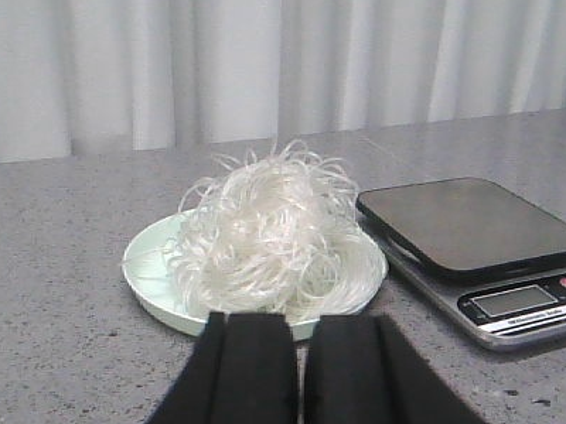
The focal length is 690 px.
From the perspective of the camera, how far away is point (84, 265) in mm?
520

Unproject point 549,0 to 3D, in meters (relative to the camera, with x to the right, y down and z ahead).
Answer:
(0.348, -0.276, 0.897)

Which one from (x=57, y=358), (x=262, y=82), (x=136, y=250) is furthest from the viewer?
(x=262, y=82)

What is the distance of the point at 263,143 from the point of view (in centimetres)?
80.5

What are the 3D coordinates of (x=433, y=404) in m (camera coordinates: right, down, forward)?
(0.019, 0.024, 0.086)

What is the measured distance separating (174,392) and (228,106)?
0.72m

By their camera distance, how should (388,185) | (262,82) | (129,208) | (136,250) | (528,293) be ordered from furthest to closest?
(262,82)
(388,185)
(129,208)
(136,250)
(528,293)

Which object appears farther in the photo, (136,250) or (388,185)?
(388,185)

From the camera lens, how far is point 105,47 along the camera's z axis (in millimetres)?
720

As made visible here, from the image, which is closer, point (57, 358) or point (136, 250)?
point (57, 358)

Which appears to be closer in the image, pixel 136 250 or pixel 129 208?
pixel 136 250

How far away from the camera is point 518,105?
0.95 metres

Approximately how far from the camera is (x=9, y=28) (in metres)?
0.66

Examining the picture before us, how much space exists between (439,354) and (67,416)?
8.50 inches

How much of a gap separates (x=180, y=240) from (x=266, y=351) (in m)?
0.37

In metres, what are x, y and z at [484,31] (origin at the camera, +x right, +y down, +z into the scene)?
(0.263, -0.236, 0.899)

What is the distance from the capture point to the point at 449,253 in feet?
1.54

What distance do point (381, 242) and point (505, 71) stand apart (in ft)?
1.70

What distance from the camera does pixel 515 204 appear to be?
0.56m

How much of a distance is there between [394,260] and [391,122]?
0.43 metres

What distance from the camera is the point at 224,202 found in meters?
0.46

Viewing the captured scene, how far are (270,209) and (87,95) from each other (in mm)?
376

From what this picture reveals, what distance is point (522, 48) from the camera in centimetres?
92.8
